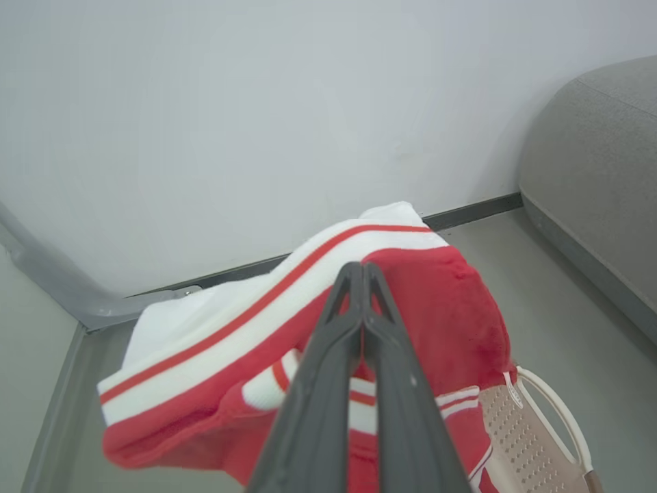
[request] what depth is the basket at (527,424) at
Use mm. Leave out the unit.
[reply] 352
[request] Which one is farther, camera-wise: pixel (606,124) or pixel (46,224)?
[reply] pixel (46,224)
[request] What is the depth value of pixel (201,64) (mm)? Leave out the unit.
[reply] 452
